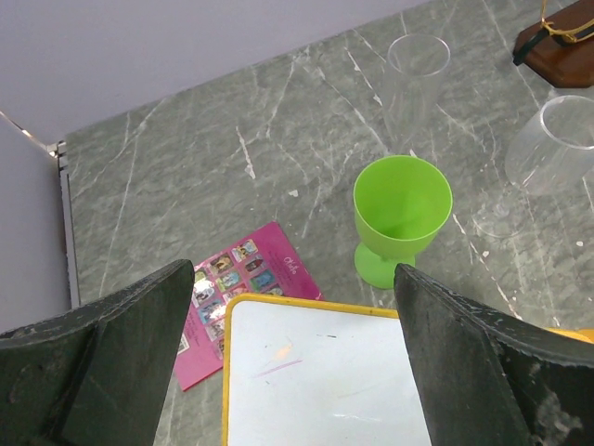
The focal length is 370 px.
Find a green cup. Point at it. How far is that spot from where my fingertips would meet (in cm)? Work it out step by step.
Where the fingertips would meet: pixel (299, 271), depth ~ 14.9 cm
Green cup: pixel (403, 199), depth ~ 37.2 cm
Forward = object depth - fingertip depth = 37.2 - 14.9 = 22.3 cm
Right of the fingertips ~ 10.9 cm
Down from the fingertips ~ -4.5 cm
Straight-line distance = sqrt(forward**2 + right**2 + down**2) = sqrt(22.3**2 + 10.9**2 + (-4.5)**2) = 25.2 cm
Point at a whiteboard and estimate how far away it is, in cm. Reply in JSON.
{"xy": [318, 376], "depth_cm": 31.6}
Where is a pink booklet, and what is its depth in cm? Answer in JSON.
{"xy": [263, 264], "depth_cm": 47.0}
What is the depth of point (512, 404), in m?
0.067
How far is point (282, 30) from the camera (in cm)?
59.7
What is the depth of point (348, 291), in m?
0.449
